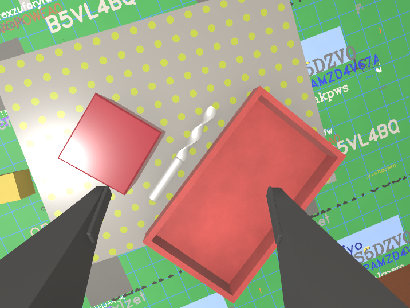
### Tell me the distance from the viewpoint to the tray at (235,193).
(a) 28.1 cm
(b) 48.6 cm
(a) 28.1 cm

### Looking at this photo, what's the depth of the cube at (111,144)?
(a) 21.1 cm
(b) 44.8 cm
(a) 21.1 cm

### How far is the surface at (236,238) from me, looking through this camera?
(a) 28.6 cm
(b) 42.1 cm
(a) 28.6 cm

### the surface at (251,48) vs the surface at (123,165), which is further away
(a) the surface at (123,165)
(b) the surface at (251,48)
(b) the surface at (251,48)

### Distance of the surface at (13,74) from the lens?
(a) 25.5 cm
(b) 16.8 cm
(a) 25.5 cm

### Is the surface at (78,8) less than 10 cm out from the lens?
(a) No
(b) Yes
(a) No

### Which is nearer to the camera, would you say: the surface at (88,158) or the surface at (6,24)?
(a) the surface at (88,158)
(b) the surface at (6,24)
(a) the surface at (88,158)

